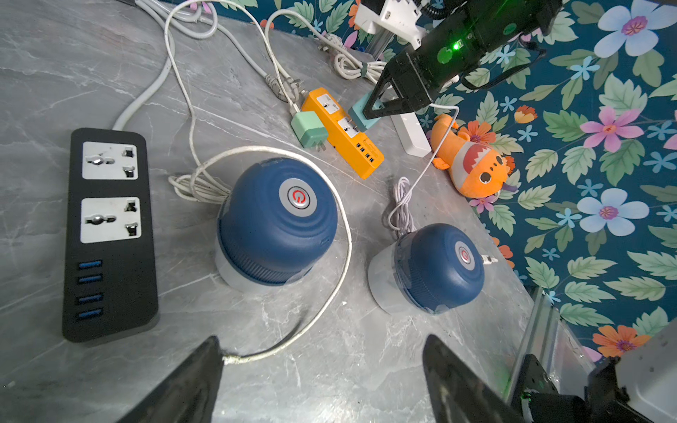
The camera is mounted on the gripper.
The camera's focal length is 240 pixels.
> What's the z-distance of the spot at pixel (173, 64) from the camera? Give it in millimeters. Return JSON.
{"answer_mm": 300}
> From the camera, how far is the spot at pixel (491, 186)? Give it in millimeters. Return JSON.
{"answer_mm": 517}
> At what distance from the camera does the spot at pixel (274, 53) appear? Give it in millimeters. Return JSON.
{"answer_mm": 435}
> What is the distance between the camera and the spot at pixel (530, 305)? Give it in millimeters. Return JSON.
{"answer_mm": 512}
